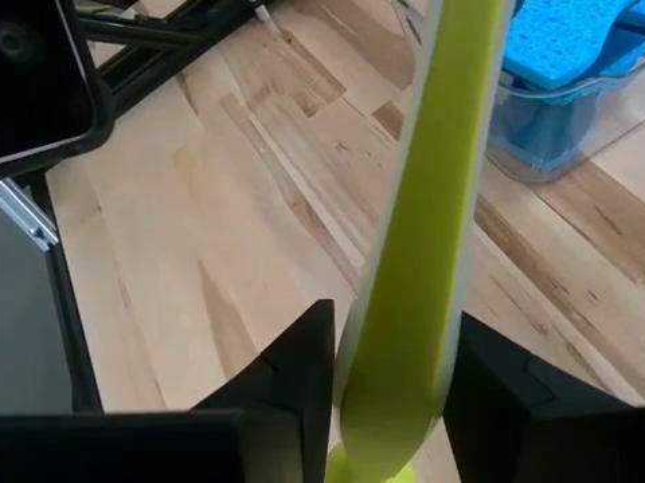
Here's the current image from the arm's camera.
<question>From this vantage point, how far off is pixel (430, 61)? (in millimeters) Roughly is fine.</question>
<answer>72</answer>
<question>How far does pixel (531, 317) sit from pixel (430, 61)? (in millimeters) Roughly is fine.</question>
<answer>235</answer>
<question>Can you estimate how far pixel (122, 246) is from pixel (225, 173)? (in millimeters) Roughly is fine.</question>
<answer>119</answer>
